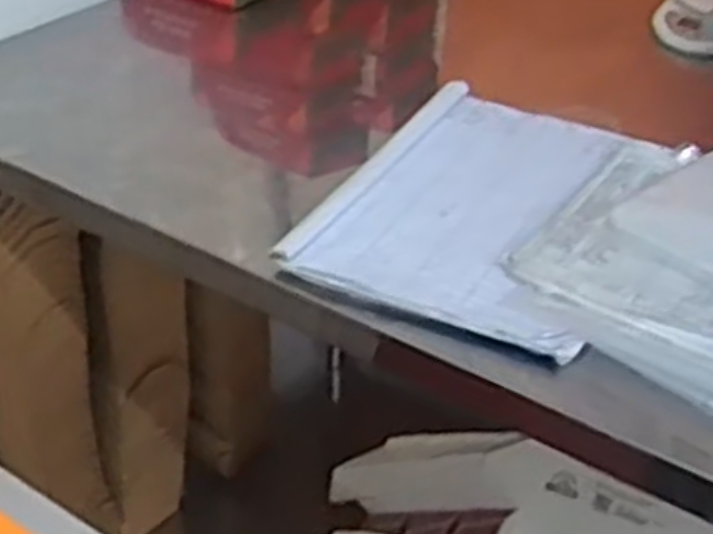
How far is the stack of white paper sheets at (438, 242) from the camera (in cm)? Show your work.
Edge pixels: (274, 249), (582, 348)
Physical span ~ 23.3 cm
Span in pixels = sqrt((582 - 274)**2 + (348 - 249)**2) = 324 px
Focal length ~ 1100 px
Depth = focal length * physical span / span in pixels = 1100 * 23.3 / 324 = 79.1 cm
